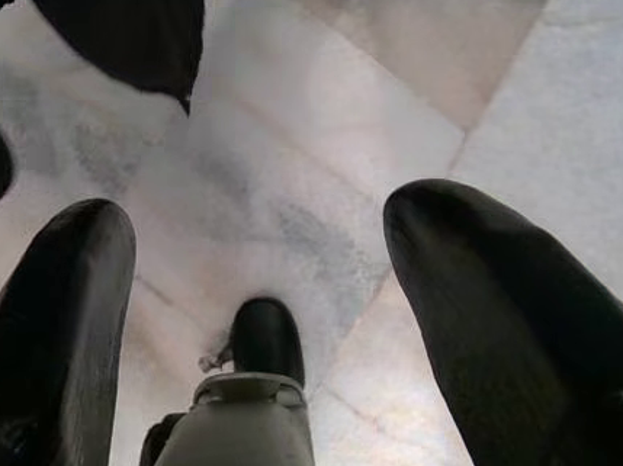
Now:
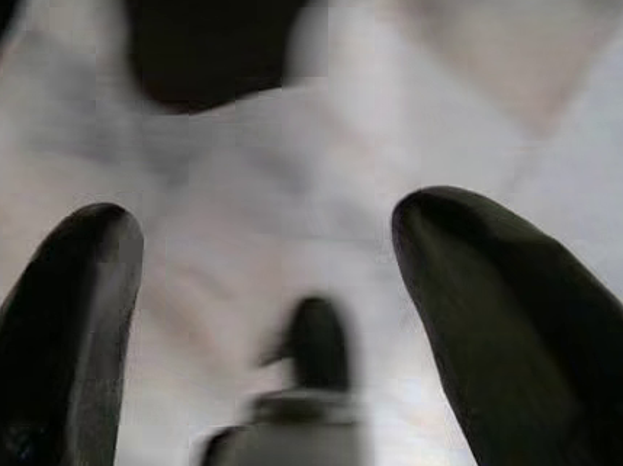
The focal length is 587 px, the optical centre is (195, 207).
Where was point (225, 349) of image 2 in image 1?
[174, 354]
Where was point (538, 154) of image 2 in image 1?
[469, 145]
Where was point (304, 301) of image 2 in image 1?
[248, 302]
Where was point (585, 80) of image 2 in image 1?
[511, 69]
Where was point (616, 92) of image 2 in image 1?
[541, 79]
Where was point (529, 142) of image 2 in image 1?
[460, 134]
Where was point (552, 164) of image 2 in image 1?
[483, 154]
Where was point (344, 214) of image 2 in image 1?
[283, 214]
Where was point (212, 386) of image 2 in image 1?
[163, 392]
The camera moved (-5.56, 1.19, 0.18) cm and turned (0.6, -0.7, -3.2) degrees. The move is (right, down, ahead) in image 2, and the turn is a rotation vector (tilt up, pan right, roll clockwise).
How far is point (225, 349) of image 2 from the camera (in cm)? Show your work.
In image 1: (174, 354)
Lens distortion: small
With the camera's turn undone = (174, 354) rotated by (-0.6, 0.7, 3.2) degrees = (173, 359)
Parallax in x = 173 − 225 = -52 px
Pixels from centre = 173 − 195 = -22 px
Depth = (focal length × move right − pixels from centre × move ahead) ÷ parallax = (587 × (-5.56) − (-22) × 0.18) ÷ (-52) = (-3263.72 − (-3.96)) ÷ (-52) = -3259.76 ÷ (-52) = 62.7 cm
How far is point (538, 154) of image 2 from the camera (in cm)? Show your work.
In image 1: (469, 145)
Lens distortion: small
With the camera's turn undone = (469, 145) rotated by (-0.6, 0.7, 3.2) degrees = (480, 167)
Parallax in x = 480 − 538 = -58 px
Pixels from centre = 480 − 195 = 285 px
Depth = (focal length × move right − pixels from centre × move ahead) ÷ parallax = (587 × (-5.56) − 285 × 0.18) ÷ (-58) = (-3263.72 − 51.3) ÷ (-58) = -3315.02 ÷ (-58) = 57.2 cm
